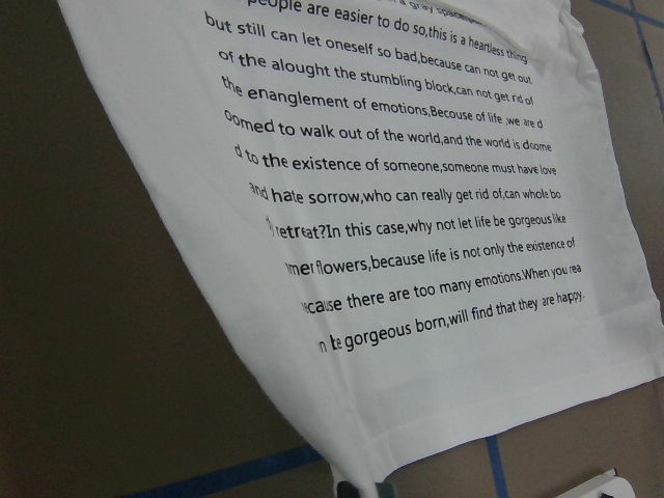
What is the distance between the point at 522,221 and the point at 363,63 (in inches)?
7.14

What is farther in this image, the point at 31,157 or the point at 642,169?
the point at 642,169

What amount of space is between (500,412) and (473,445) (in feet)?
0.11

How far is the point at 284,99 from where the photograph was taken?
30.8 centimetres

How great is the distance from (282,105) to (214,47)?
0.172 ft

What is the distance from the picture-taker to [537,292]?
1.277 feet

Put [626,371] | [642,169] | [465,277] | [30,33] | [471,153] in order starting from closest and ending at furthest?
1. [30,33]
2. [465,277]
3. [471,153]
4. [626,371]
5. [642,169]

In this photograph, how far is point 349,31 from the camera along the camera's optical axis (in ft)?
1.15

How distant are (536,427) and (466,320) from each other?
99 millimetres

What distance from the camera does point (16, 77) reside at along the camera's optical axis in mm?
234

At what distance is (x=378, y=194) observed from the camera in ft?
1.08

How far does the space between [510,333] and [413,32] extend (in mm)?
247

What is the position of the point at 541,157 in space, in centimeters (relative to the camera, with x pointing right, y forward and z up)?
(18.7, 43.2, 8.5)

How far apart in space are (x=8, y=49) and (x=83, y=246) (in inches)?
4.11

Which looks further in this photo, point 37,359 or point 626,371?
point 626,371

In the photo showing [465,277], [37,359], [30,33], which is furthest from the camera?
[465,277]

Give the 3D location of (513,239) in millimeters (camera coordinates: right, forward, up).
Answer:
(145, 388, 10)

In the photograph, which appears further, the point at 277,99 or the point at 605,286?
the point at 605,286

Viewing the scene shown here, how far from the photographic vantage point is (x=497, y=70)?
42.9cm

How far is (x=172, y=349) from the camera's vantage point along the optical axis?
0.24m

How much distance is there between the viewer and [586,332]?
40.7cm

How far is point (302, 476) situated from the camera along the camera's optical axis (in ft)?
0.85

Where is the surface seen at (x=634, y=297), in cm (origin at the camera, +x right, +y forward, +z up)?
(28.5, 45.4, -4.3)
